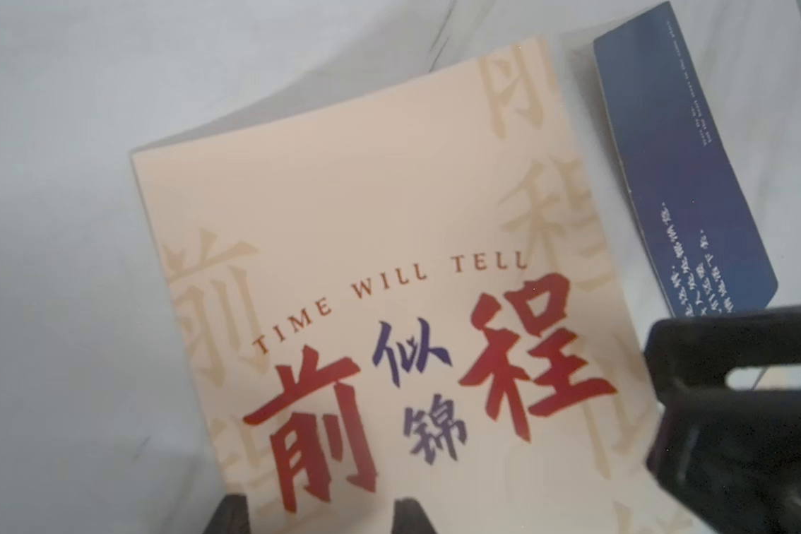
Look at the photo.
(1) To make space for a caption beside the navy card seen at (682, 164), away from the cream card seen at (424, 362), should the image be padded on the left or right edge?
Solution: right
(2) Suppose I rotate this shot 90° clockwise to make it portrait. Will the cream card seen at (424, 362) sit higher or lower in the frame than the navy card seen at (682, 164)?
Solution: higher
(3) If the navy card seen at (682, 164) gets picked up only if it is not farther from the camera than the cream card seen at (424, 362), does the navy card seen at (682, 164) get picked up?
Solution: no
